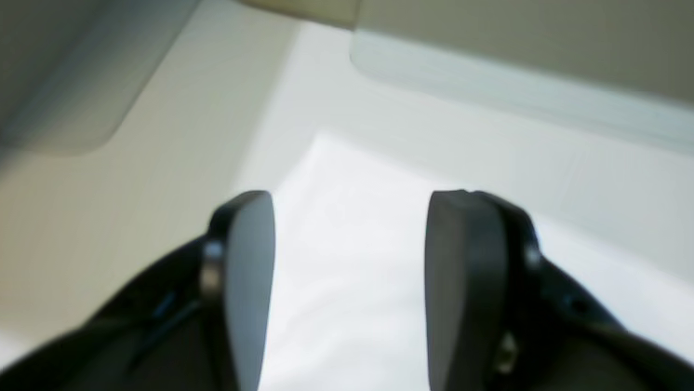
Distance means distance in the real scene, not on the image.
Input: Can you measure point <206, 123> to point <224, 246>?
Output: Roughly 29 centimeters
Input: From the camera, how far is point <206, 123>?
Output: Roughly 36 centimeters
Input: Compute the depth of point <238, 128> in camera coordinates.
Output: Roughly 36 centimeters
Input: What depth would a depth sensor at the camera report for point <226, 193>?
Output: Roughly 33 centimeters
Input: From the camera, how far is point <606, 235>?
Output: Roughly 35 centimeters
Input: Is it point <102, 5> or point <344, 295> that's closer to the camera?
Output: Point <344, 295>
